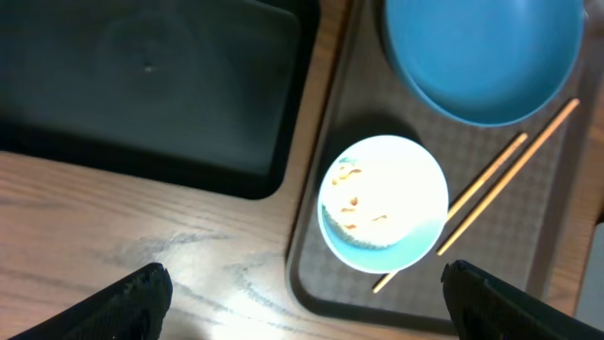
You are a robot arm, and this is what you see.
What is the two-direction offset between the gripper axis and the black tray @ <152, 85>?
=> Left: 13.4 cm and up: 2.1 cm
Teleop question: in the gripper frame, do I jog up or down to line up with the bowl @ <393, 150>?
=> Down
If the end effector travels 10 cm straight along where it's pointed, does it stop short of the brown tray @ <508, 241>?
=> Yes
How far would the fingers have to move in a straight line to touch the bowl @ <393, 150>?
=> 21.0 cm
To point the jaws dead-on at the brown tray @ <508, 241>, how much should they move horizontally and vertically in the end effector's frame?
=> Right: 23.2 cm and down: 15.2 cm
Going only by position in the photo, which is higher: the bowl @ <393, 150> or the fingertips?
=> The bowl @ <393, 150>
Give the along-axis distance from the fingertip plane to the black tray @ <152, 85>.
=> 20.3 cm
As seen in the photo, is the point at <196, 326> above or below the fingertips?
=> Below
